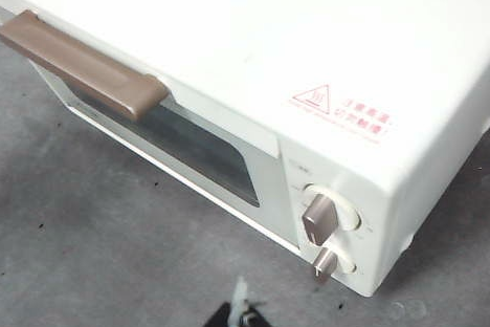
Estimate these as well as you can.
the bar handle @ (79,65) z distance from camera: 0.286 m
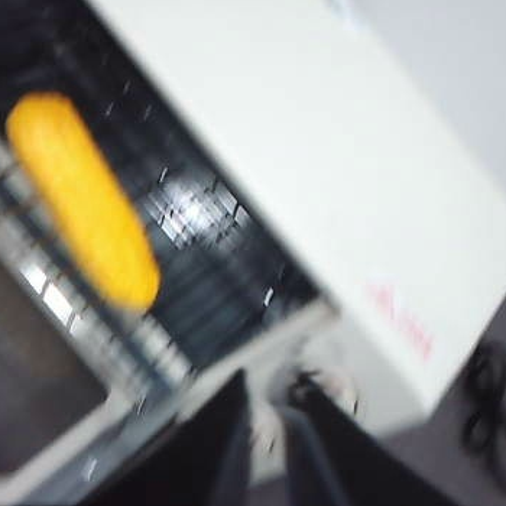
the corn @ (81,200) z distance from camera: 0.362 m
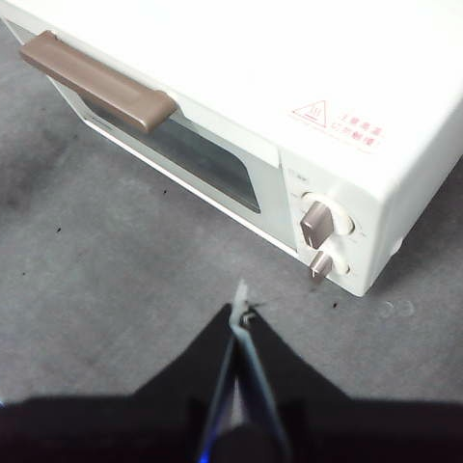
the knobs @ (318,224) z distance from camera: 0.251 m
